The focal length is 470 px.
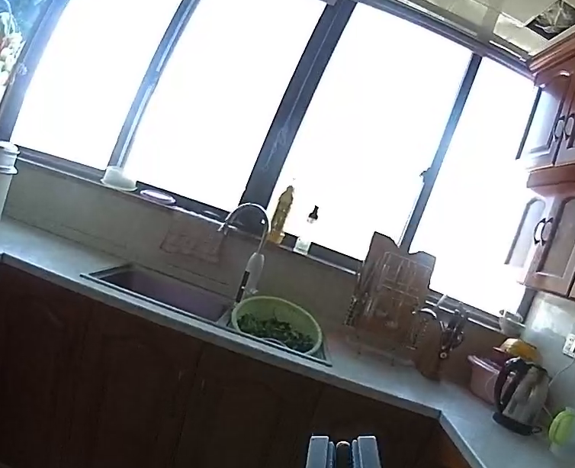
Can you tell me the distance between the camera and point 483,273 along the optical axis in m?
1.932

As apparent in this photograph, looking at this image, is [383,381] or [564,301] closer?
[383,381]

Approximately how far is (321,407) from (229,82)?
4.649ft

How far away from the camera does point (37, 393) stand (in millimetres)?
1205

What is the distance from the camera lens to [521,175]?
1.811 m

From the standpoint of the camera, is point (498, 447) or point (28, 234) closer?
point (498, 447)

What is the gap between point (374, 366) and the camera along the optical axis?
1.366 meters

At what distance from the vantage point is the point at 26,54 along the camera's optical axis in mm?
1928

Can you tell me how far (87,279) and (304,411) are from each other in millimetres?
698

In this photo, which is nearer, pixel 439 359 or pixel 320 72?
pixel 439 359

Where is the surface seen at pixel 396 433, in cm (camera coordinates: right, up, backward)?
(29.2, -53.5, -116.4)

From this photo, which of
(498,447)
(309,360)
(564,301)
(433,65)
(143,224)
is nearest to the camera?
(498,447)

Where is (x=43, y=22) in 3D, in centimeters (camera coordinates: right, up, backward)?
(-120.8, 109.6, -192.7)

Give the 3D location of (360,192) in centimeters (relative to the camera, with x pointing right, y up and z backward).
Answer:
(30.1, 17.6, -195.6)

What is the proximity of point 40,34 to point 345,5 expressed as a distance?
1.443m

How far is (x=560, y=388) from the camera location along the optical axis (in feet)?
4.132

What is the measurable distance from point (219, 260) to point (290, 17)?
1133 millimetres

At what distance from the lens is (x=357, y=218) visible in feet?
6.406

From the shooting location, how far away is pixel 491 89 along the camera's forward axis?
194.9cm

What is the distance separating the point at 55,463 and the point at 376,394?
101.3cm

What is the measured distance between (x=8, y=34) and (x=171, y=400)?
1819mm

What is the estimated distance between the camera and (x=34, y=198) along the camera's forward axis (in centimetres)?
179.8

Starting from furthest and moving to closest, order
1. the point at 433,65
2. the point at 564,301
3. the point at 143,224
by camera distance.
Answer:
the point at 433,65 > the point at 143,224 > the point at 564,301
